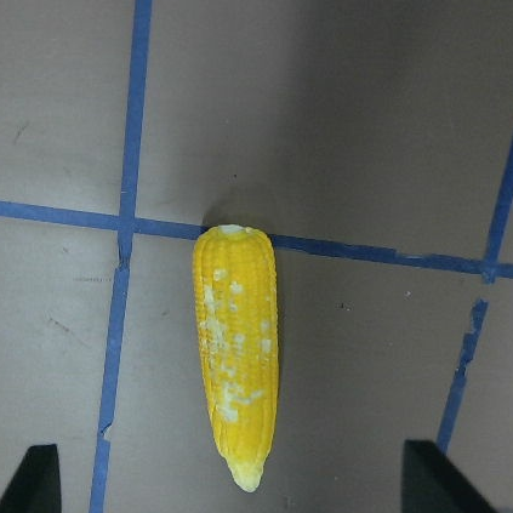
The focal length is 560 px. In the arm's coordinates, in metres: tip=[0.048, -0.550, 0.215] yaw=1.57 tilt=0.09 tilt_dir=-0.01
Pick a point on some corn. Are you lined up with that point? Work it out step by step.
Corn: at (234, 271)
Spot straight below the gripper: (206, 294)
Error right in the picture ≈ 0.016 m
Error up in the picture ≈ 0.015 m
Picture right, in the arm's axes = (cos(yaw), sin(yaw)) = (cos(1.57), sin(1.57)) = (0.001, 1.000)
Picture up, in the arm's axes = (-sin(yaw), cos(yaw)) = (-1.000, 0.001)
Move = error right × picture right + error up × picture up = 0.016 × (0.001, 1.000) + 0.015 × (-1.000, 0.001) = (-0.015, 0.016) m
New position = tip + move = (0.048, -0.550) + (-0.015, 0.016) = (0.033, -0.534) m
Length of the move = √((-0.015)² + 0.016²) = 0.022 m
Lined up (within 0.02 m)? 0.022 ≥ 0.02, so no
